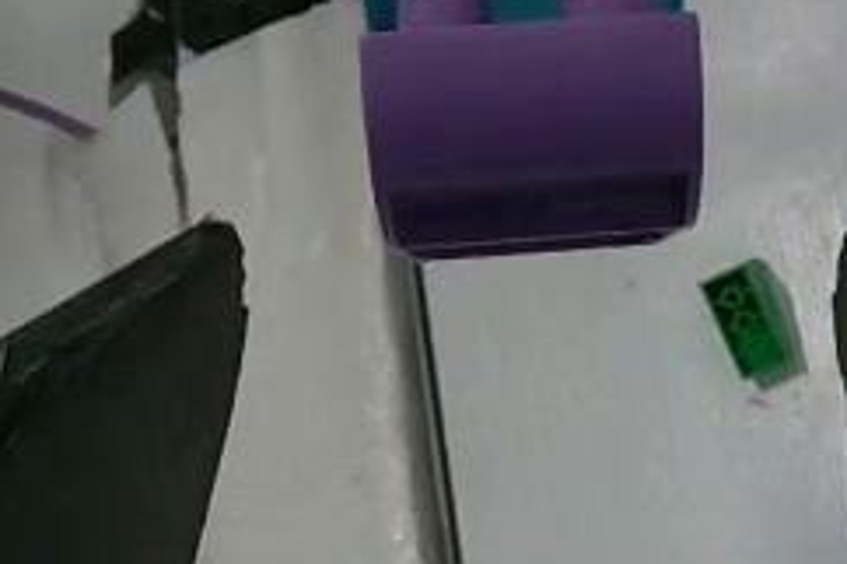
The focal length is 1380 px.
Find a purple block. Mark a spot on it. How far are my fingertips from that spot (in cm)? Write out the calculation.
Where the fingertips would meet: at (535, 255), depth: about 14.9 cm
Purple block: at (530, 134), depth: about 12.7 cm
Forward = object depth - fingertip depth = 12.7 - 14.9 = -2.2 cm
Right of the fingertips: about 0.0 cm
Down from the fingertips: about -1.4 cm
Total distance = sqrt(forward^2 + right^2 + down^2) = sqrt((-2.2)^2 + 0.0^2 + (-1.4)^2) = 2.6 cm
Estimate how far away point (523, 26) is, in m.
0.128
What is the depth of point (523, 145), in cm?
12.7
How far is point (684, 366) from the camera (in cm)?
42.6
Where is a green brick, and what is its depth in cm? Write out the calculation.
Location: (747, 299)
Edge pixels: (735, 271), (781, 381)
Span in pixels = sqrt((781 - 735)^2 + (381 - 271)^2) = 119 px
Physical span: about 3.6 cm
Distance = focal length * physical span / span in pixels = 1380 * 3.6 / 119 = 41.7 cm
